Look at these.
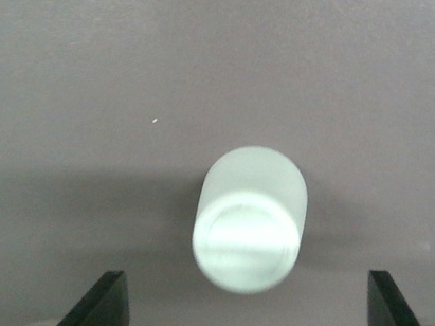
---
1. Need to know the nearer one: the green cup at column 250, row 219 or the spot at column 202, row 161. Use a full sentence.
Of the green cup at column 250, row 219 and the spot at column 202, row 161, the shallower in depth is the green cup at column 250, row 219.
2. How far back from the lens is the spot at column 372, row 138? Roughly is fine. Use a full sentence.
From the look of it, the spot at column 372, row 138 is 278 mm from the camera.
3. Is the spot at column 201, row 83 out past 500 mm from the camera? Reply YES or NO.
NO
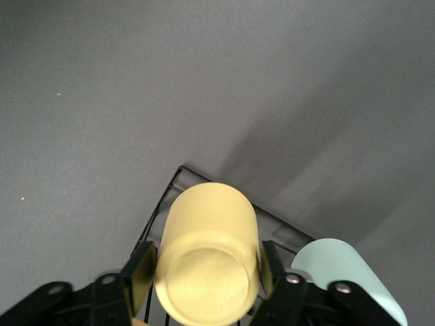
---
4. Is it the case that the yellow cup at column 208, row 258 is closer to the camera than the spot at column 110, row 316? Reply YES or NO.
NO
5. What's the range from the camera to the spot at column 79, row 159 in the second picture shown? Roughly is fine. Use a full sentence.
The distance from the camera to the spot at column 79, row 159 in the second picture shown comes out to 301 mm.
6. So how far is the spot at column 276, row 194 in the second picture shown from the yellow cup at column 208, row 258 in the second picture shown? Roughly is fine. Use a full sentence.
The actual distance between the spot at column 276, row 194 in the second picture shown and the yellow cup at column 208, row 258 in the second picture shown is close to 199 mm.
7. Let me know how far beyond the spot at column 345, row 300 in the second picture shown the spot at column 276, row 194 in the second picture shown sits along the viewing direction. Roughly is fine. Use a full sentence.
The extra depth of the spot at column 276, row 194 in the second picture shown over the spot at column 345, row 300 in the second picture shown is 232 mm.
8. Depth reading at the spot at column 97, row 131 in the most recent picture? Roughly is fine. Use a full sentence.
From the lens, the spot at column 97, row 131 in the most recent picture is about 297 mm away.
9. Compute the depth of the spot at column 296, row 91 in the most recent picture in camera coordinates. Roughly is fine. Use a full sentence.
The distance between the lens and the spot at column 296, row 91 in the most recent picture is 305 mm.
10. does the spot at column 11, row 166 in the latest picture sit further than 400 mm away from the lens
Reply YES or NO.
NO
